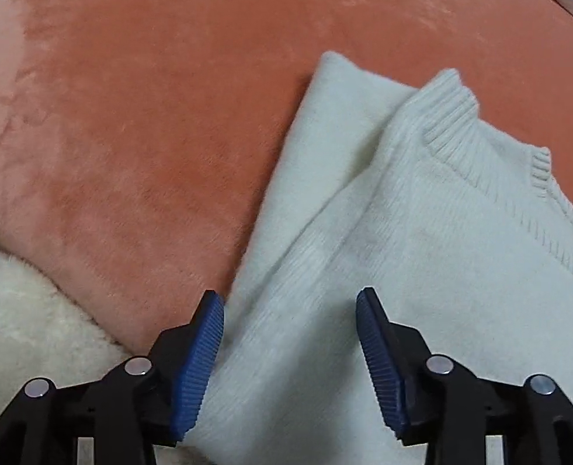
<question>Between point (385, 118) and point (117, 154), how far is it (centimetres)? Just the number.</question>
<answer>14.8</answer>
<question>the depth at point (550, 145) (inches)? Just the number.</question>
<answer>12.1</answer>
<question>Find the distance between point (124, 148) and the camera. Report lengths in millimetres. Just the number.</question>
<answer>165</answer>
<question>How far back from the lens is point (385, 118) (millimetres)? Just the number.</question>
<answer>194</answer>
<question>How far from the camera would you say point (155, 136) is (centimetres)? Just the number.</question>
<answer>17.2</answer>
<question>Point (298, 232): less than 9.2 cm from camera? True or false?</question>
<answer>false</answer>
